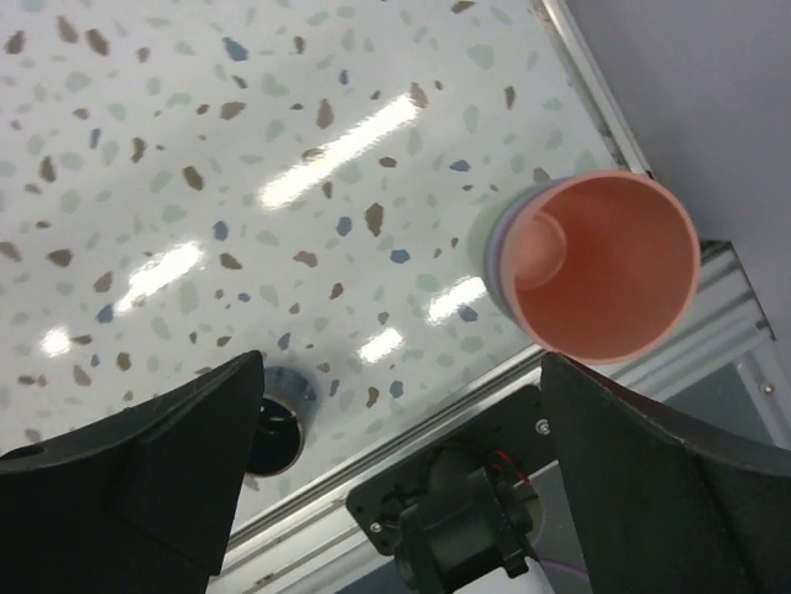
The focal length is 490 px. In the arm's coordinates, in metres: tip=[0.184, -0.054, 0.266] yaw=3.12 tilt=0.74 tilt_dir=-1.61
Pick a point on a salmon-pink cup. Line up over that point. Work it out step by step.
Salmon-pink cup: at (600, 260)
Where the gripper would land: (398, 284)
Gap right in the image ≈ 0.129 m
Gap up in the image ≈ 0.025 m
Image right, in the arm's axes = (cos(yaw), sin(yaw)) = (cos(3.12), sin(3.12)) = (-1.000, 0.022)
Image up, in the arm's axes = (-sin(yaw), cos(yaw)) = (-0.022, -1.000)
Move = gap right · image right + gap up · image up = 0.129 · (-1.000, 0.022) + 0.025 · (-0.022, -1.000) = (-0.130, -0.022) m
Goal = tip + move = (0.184, -0.054) + (-0.130, -0.022) = (0.054, -0.076) m
Length of the move = √((-0.130)² + (-0.022)²) = 0.132 m
Already lined up (within 0.02 m)? 0.132 ≥ 0.02, so no
